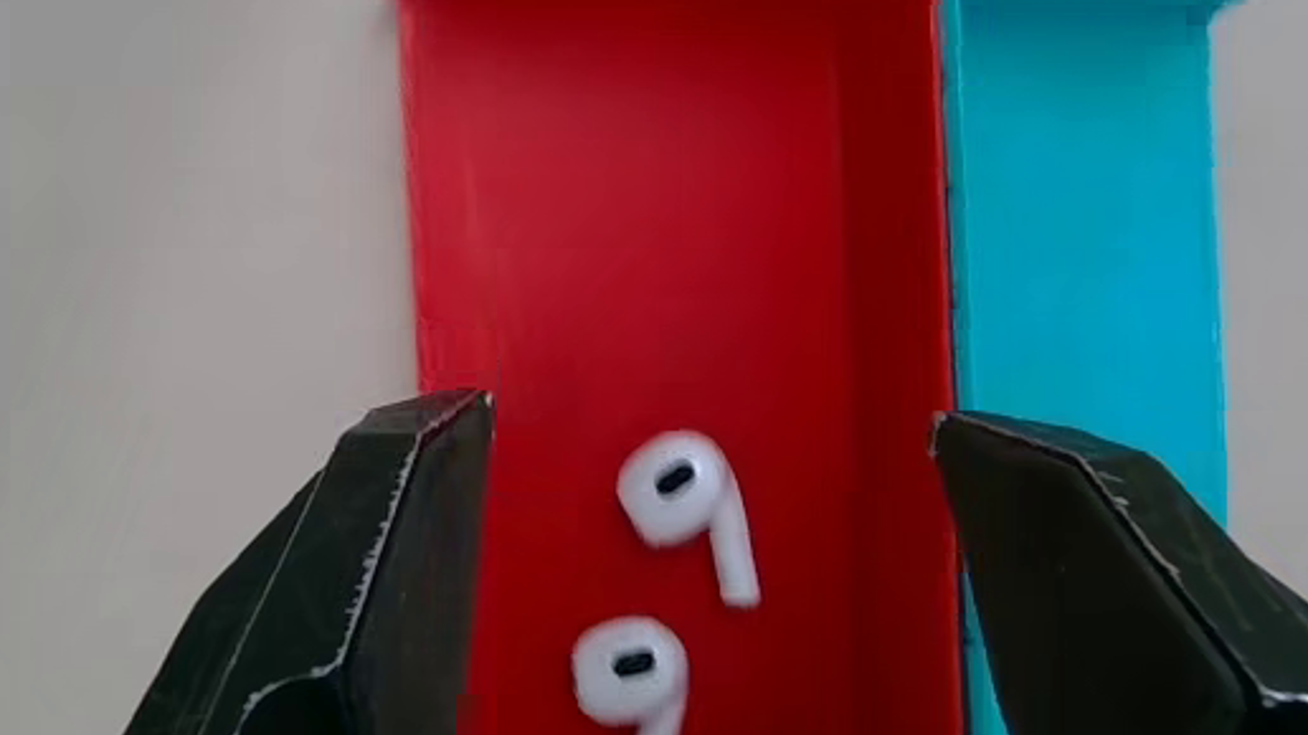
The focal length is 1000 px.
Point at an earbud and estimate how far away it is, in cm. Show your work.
Position in the image: (678, 490)
Endpoints: (655, 546), (741, 503)
Apparent span = √((741 − 655)² + (546 − 503)²) = 96 px
True span ≈ 1.7 cm
Depth = focal length × true span / apparent span = 1000 × 1.7 / 96 = 17.7 cm
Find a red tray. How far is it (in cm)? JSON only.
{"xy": [673, 92], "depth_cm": 18.3}
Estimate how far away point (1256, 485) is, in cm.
20.7
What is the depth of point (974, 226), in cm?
19.3
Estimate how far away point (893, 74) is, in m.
0.174
